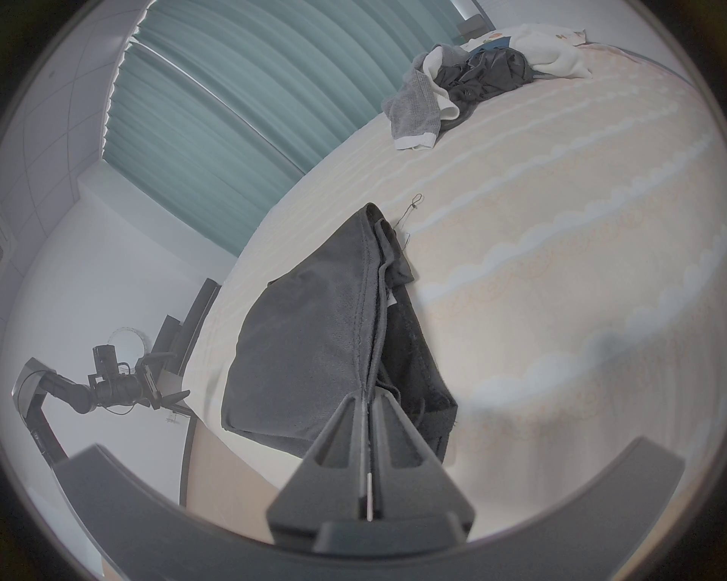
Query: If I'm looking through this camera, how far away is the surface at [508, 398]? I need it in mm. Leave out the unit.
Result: 73
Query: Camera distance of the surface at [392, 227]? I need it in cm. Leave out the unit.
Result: 20.8
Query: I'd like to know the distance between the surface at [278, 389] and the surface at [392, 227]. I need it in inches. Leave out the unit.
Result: 7.6
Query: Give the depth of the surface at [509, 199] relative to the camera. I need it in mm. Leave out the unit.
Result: 125
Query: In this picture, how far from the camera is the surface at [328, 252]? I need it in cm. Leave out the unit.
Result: 19.6
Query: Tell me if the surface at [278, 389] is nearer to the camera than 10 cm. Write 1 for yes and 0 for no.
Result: 0
